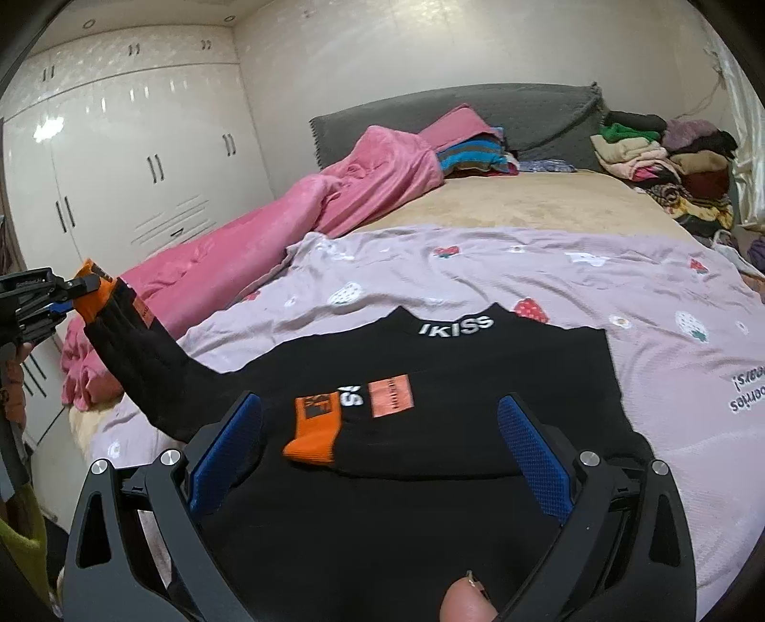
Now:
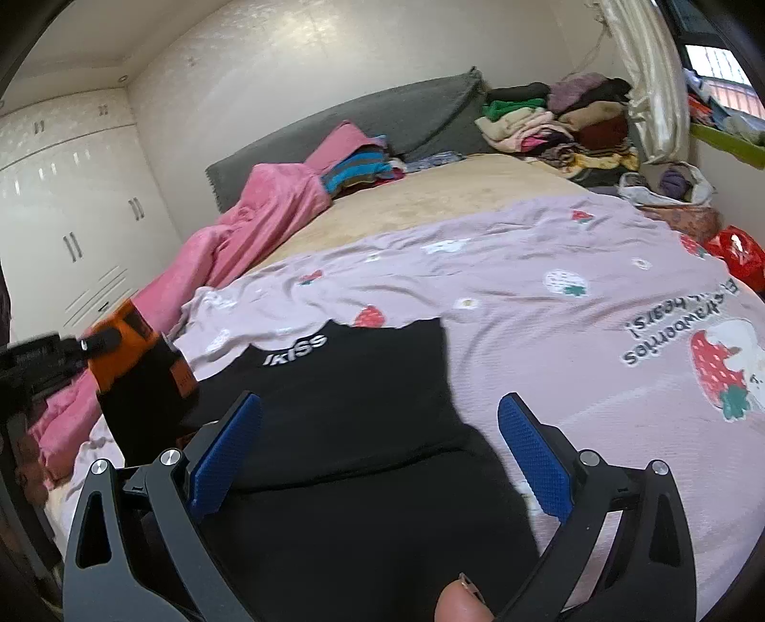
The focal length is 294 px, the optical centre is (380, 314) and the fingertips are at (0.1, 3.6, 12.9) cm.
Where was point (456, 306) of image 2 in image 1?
[612, 322]
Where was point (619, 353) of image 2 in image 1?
[728, 400]
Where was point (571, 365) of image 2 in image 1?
[699, 401]
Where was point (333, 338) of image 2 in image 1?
[499, 323]
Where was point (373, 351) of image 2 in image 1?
[539, 346]
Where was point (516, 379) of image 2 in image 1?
[663, 403]
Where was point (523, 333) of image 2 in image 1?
[666, 363]
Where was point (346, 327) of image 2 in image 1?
[514, 315]
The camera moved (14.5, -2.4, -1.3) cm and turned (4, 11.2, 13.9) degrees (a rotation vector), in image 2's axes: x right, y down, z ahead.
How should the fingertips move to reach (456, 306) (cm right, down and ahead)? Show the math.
Same point in image 1: (612, 322)
Lens distortion: too large to triangulate
Depth ≈ 37.4 cm
Right of the camera ≈ 10.0 cm
Down from the camera ≈ -1.0 cm
Offset = (right, down, depth) - fingertips = (10.0, -1.0, 37.4) - (0.1, 3.6, 12.9) = (9.9, -4.6, 24.5) cm
Between the fingers? no
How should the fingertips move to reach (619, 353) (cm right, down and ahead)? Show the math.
Same point in image 1: (728, 400)
Lens distortion: too large to triangulate
Depth ≈ 21.8 cm
Right of the camera ≈ 23.8 cm
Down from the camera ≈ 3.9 cm
Offset = (right, down, depth) - fingertips = (23.8, 3.9, 21.8) - (0.1, 3.6, 12.9) = (23.7, 0.3, 8.9) cm
Between the fingers? no
